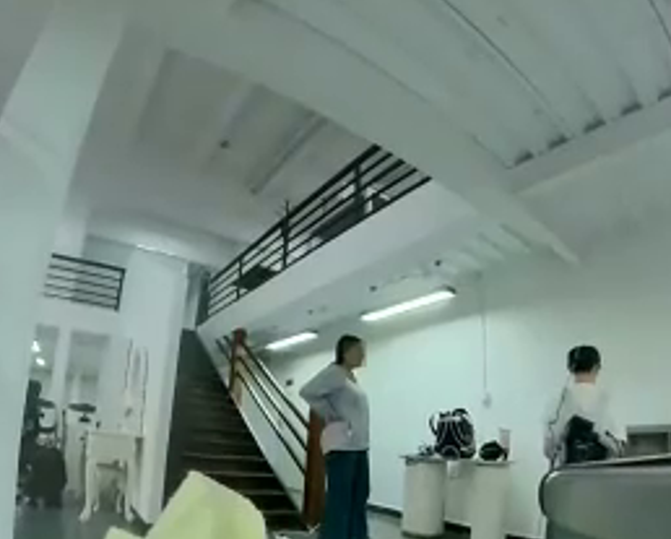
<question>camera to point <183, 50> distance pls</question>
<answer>5.2 feet</answer>
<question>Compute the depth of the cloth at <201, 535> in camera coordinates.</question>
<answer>0.3 feet</answer>
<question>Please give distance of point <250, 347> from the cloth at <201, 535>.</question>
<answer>18.7 feet</answer>
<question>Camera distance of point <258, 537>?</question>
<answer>0.3 feet</answer>
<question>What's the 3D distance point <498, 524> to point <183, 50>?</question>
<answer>11.9 feet</answer>
